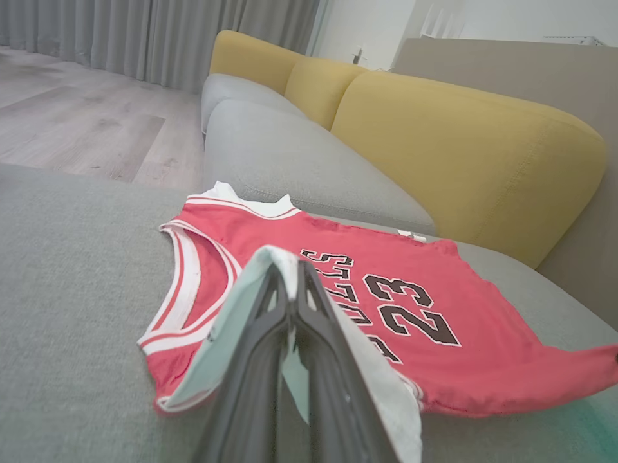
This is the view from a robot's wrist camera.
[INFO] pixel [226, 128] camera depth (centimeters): 103
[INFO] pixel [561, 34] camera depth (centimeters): 127
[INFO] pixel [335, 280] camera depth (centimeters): 33
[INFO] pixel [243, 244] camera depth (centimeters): 33
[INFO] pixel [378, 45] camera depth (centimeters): 203
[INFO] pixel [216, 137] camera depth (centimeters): 106
